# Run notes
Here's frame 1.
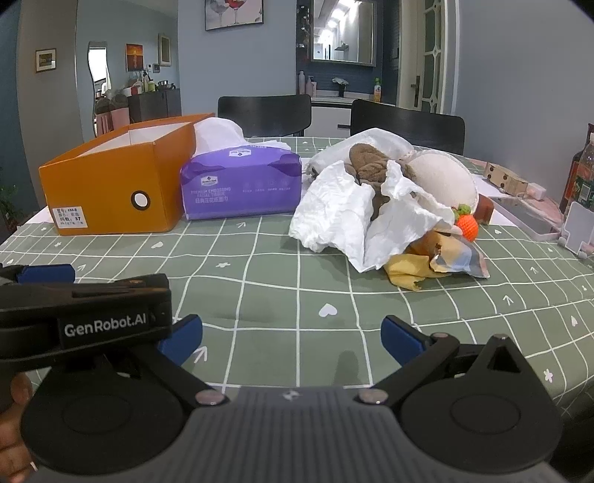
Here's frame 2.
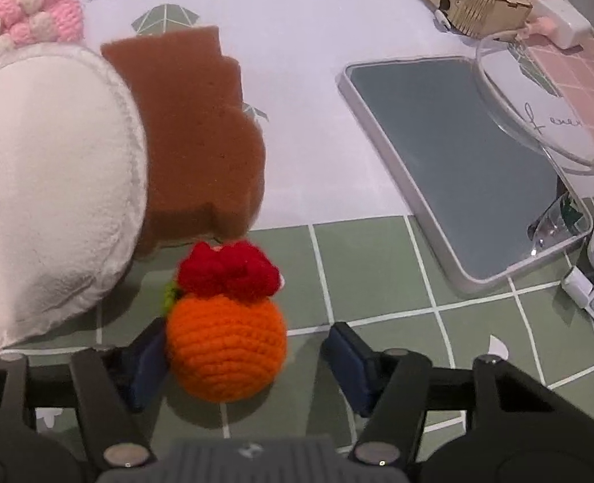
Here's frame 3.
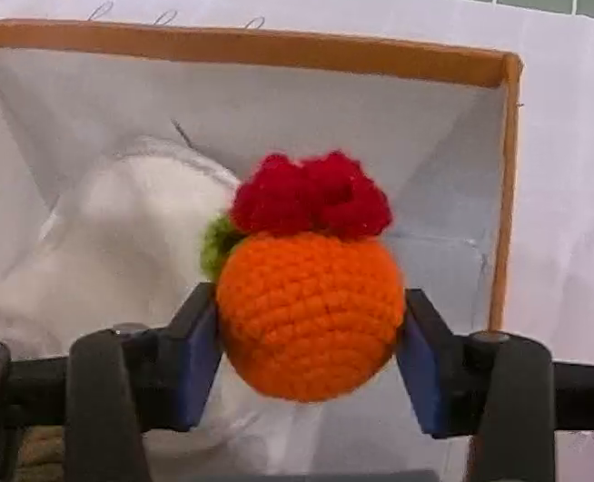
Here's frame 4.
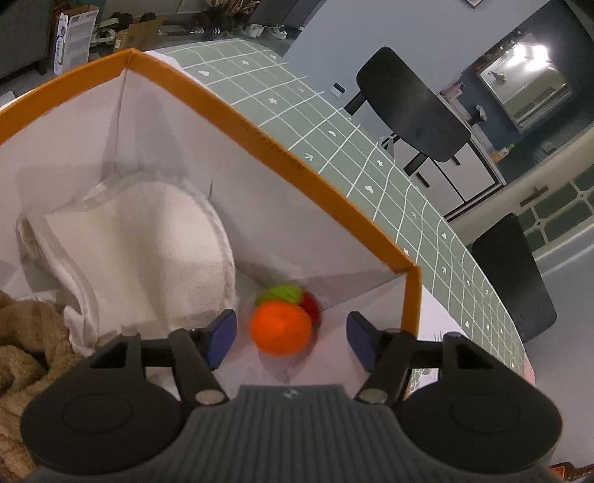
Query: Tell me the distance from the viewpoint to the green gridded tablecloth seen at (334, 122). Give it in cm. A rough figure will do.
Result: 43 cm or so.
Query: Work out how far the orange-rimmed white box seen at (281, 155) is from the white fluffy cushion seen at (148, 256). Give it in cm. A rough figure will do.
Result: Straight line: 10 cm.
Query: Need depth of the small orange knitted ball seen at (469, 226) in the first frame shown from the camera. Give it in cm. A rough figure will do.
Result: Approximately 30 cm.
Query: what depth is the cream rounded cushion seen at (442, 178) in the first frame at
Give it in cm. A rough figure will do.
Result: Maybe 37 cm.
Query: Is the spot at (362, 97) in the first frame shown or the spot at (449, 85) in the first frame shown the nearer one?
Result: Going with the spot at (449, 85) in the first frame shown.
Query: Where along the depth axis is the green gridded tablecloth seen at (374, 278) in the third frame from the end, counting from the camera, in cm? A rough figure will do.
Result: The green gridded tablecloth seen at (374, 278) in the third frame from the end sits about 18 cm away.
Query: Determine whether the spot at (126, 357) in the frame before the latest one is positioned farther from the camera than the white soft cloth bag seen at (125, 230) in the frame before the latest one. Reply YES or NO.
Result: NO
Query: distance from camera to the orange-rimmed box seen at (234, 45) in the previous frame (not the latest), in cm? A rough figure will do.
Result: Approximately 21 cm.
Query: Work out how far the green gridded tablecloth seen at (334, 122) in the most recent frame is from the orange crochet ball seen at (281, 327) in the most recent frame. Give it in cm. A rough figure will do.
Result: About 38 cm apart.
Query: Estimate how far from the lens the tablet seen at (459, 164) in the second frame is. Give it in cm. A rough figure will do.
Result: Its depth is about 22 cm.
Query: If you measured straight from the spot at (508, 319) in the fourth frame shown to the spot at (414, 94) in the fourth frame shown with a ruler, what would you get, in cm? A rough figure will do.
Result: About 67 cm apart.
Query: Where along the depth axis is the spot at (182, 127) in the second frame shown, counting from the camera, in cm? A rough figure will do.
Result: About 17 cm from the camera.
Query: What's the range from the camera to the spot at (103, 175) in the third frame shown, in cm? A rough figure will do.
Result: 27 cm from the camera.
